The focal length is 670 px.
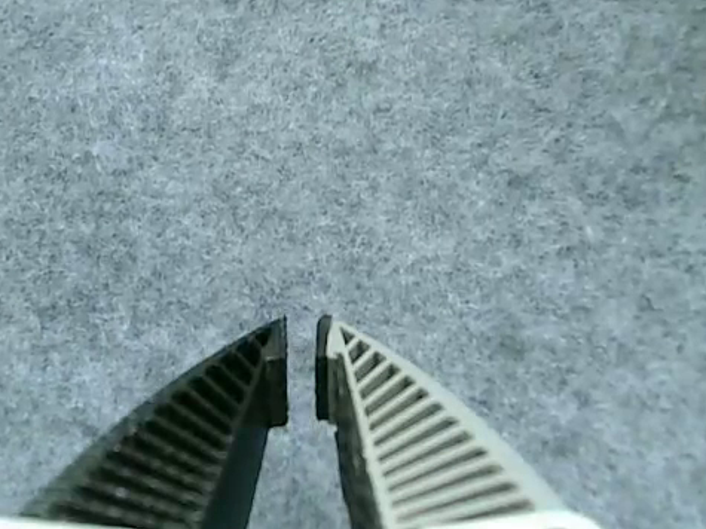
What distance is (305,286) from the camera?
0.499 feet

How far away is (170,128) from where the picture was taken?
0.158 meters

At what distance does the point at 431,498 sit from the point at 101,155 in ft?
0.382

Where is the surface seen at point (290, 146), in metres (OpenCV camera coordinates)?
(-0.015, -0.028, 0.157)

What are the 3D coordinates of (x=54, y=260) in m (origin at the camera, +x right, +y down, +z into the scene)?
(-0.070, -0.001, 0.155)

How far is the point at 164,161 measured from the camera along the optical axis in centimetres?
15.7

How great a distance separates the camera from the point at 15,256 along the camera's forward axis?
0.512ft

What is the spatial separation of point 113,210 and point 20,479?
6.3cm

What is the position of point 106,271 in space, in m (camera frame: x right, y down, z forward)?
(-0.058, 0.002, 0.155)

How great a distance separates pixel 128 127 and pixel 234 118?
0.085 feet

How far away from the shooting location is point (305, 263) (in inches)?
6.01

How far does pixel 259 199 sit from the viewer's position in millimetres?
155

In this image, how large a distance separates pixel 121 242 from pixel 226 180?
0.094ft

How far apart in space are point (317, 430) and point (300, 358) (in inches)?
0.61

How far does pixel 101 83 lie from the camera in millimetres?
161

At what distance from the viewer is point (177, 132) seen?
0.158 m

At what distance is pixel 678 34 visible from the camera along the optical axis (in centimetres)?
15.5

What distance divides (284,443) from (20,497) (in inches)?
2.33
